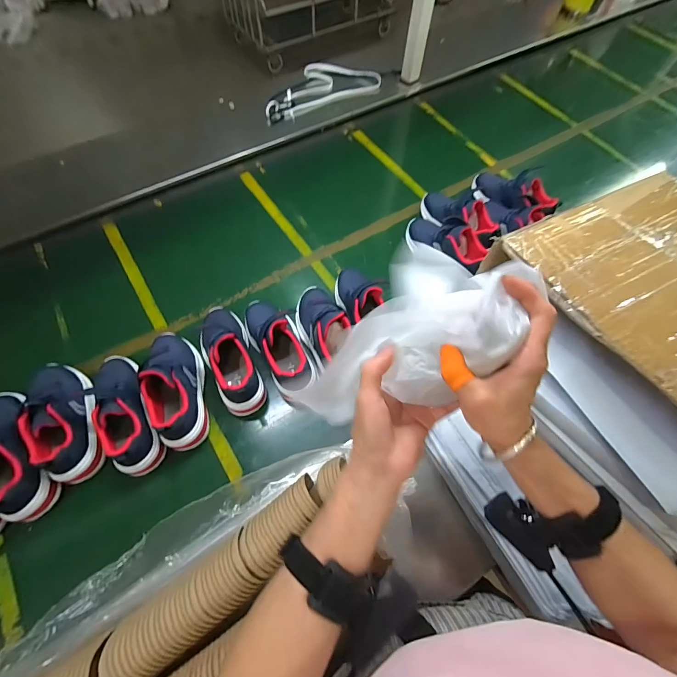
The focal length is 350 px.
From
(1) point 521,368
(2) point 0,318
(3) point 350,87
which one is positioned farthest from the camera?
(3) point 350,87

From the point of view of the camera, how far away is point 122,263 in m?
0.782

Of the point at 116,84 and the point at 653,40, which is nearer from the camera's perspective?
the point at 653,40

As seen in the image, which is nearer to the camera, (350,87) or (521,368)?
(521,368)

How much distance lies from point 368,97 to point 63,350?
1.032 metres

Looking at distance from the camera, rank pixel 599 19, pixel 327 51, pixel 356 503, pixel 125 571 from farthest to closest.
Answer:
pixel 327 51 > pixel 599 19 > pixel 125 571 > pixel 356 503

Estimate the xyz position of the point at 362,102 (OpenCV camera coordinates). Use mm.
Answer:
(70, -695, 1038)

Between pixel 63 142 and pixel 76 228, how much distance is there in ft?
3.552

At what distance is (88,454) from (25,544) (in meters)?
0.156

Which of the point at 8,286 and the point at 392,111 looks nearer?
the point at 8,286

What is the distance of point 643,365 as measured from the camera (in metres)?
0.353

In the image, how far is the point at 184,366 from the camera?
2.050 feet

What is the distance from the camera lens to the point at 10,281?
753 mm

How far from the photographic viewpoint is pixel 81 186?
0.902m

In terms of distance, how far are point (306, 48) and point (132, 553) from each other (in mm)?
2695

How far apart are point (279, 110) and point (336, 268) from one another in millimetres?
537

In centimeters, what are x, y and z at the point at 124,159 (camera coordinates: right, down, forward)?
(-52.6, -44.0, 86.4)

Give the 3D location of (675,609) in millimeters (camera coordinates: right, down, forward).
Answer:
(248, 199, 259)

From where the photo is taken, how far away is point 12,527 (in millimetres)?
545

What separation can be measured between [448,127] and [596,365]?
0.867 metres

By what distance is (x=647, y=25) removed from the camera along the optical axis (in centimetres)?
122.8

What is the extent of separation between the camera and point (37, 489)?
53.0 centimetres

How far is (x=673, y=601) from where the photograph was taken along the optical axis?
0.261 metres
